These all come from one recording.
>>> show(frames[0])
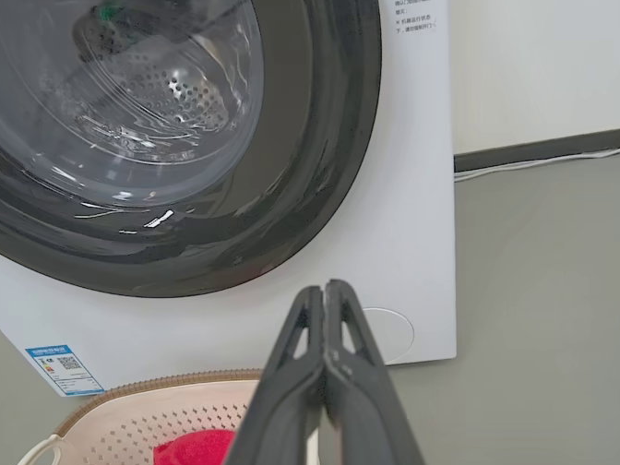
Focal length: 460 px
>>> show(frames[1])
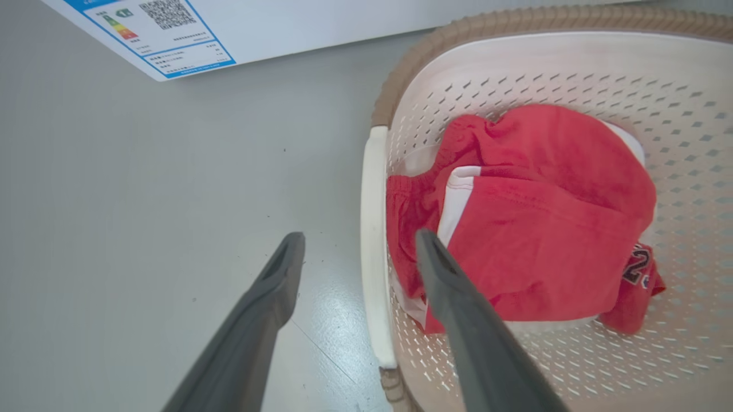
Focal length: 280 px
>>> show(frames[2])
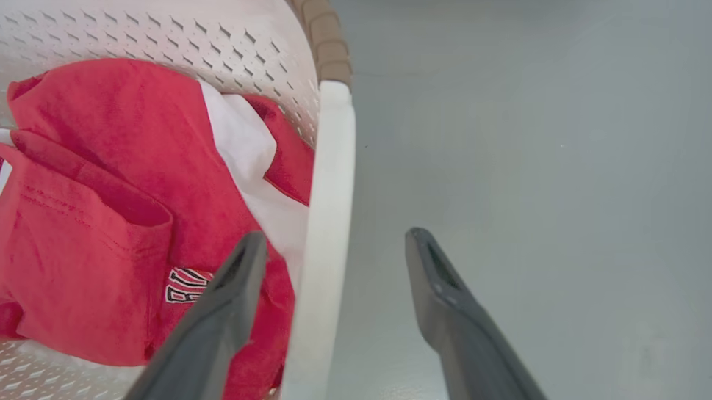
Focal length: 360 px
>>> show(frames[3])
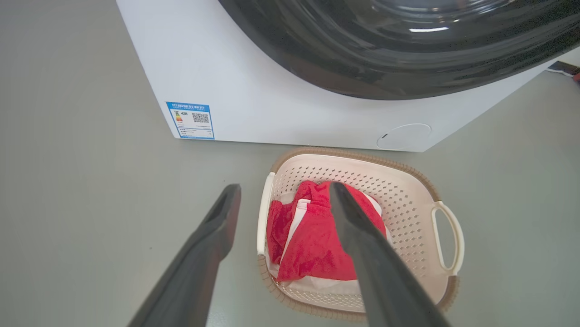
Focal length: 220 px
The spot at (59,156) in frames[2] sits 17.2 cm from the camera.
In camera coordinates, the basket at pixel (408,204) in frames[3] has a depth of 46.5 cm.
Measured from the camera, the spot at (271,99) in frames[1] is 29.4 cm away.
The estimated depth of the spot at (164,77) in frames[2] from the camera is 17.5 cm.
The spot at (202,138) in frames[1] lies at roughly 29.6 cm from the camera.
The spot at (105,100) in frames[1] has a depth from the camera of 30.0 cm.
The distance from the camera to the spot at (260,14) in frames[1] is 21.0 cm.
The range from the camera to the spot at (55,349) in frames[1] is 29.3 cm.
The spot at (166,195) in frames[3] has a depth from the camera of 44.4 cm.
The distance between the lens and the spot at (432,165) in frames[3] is 67.3 cm.
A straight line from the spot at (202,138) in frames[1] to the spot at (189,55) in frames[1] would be 8.6 cm long.
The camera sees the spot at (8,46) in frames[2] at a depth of 18.7 cm.
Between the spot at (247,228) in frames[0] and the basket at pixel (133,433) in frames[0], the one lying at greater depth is the basket at pixel (133,433) in frames[0].
